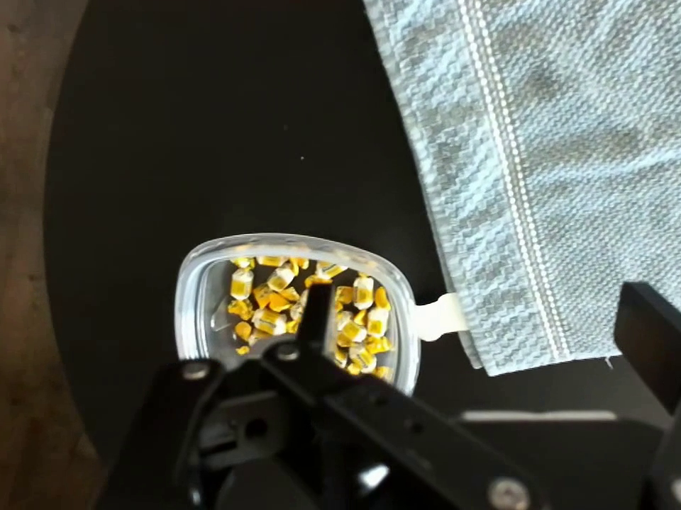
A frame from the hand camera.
In camera coordinates, the spot at (293, 330) has a depth of forty-two centimetres.
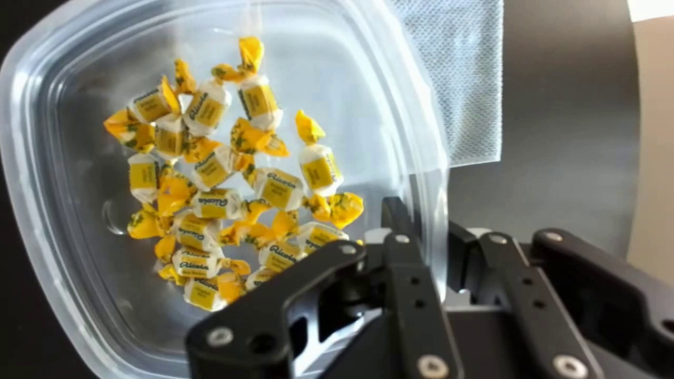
In camera coordinates, the spot at (496, 200) has a depth of forty-six centimetres.
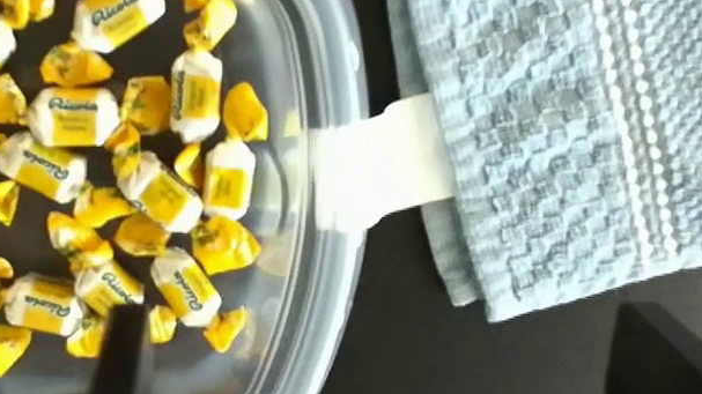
In camera coordinates, the spot at (219, 185) has a depth of twenty-five centimetres.
